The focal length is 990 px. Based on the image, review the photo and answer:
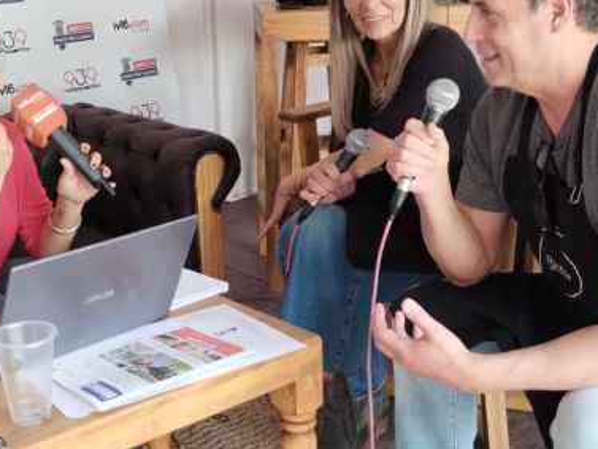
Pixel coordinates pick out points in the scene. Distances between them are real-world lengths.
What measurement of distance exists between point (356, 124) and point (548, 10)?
3.06 ft

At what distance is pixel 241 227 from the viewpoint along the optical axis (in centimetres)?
416

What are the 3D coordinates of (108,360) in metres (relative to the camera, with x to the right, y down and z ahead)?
(-0.30, 0.22, 1.56)

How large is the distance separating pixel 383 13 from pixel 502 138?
628 mm

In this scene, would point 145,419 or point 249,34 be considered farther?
point 249,34

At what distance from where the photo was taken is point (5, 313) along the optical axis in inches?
55.7

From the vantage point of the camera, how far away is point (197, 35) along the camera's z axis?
4.36 m

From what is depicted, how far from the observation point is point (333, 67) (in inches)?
93.8

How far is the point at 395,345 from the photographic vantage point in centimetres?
151

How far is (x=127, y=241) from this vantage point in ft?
4.92

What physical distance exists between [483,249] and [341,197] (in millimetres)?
541

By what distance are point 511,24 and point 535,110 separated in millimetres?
208

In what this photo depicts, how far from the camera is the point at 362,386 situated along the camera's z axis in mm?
2236

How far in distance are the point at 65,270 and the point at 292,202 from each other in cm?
112

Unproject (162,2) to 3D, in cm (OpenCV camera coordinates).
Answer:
(-58, -94, 414)

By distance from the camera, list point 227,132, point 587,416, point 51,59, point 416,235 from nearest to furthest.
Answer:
1. point 587,416
2. point 416,235
3. point 51,59
4. point 227,132

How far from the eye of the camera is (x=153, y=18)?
4.11 m

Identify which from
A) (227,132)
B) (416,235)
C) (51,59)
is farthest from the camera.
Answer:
(227,132)

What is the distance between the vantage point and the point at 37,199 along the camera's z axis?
2.28 metres

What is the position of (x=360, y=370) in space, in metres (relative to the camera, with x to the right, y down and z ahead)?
(0.14, 0.33, 2.26)

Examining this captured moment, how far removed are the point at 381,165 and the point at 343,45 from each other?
34 cm

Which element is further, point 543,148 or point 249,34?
point 249,34

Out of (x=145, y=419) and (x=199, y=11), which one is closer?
(x=145, y=419)
